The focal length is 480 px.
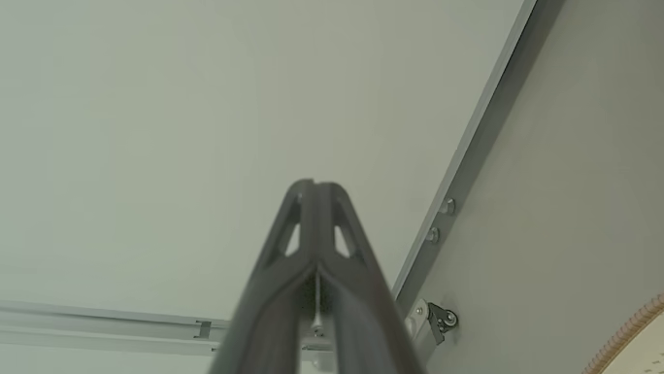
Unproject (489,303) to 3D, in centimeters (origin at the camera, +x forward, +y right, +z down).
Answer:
(88.9, 28.2, 20.8)

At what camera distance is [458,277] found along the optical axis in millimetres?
991

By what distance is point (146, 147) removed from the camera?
0.817 meters

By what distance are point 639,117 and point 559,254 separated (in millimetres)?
227

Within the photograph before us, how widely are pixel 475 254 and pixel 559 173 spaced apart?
255 millimetres

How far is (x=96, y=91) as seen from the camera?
74.5 centimetres

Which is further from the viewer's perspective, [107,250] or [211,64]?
[107,250]

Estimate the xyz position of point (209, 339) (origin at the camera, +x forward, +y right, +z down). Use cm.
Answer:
(101.9, -26.2, 32.4)

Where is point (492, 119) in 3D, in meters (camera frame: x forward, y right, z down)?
(0.922, 0.305, -0.129)

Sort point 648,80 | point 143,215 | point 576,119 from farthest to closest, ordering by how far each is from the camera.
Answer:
point 143,215
point 576,119
point 648,80

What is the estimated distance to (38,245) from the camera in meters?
0.909

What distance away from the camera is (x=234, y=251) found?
0.983 meters

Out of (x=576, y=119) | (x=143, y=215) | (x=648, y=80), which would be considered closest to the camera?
(x=648, y=80)

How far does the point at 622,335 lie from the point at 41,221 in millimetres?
926

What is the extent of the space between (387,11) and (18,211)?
75.9 cm

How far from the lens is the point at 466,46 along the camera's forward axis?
78.2 cm

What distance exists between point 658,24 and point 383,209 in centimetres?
53.6

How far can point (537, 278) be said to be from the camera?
0.778 metres

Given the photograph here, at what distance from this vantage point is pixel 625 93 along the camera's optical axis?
0.649m

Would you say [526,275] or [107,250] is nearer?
[526,275]

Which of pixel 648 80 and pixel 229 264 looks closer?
pixel 648 80

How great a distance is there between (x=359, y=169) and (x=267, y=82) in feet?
0.809

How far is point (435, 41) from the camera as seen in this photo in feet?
2.524
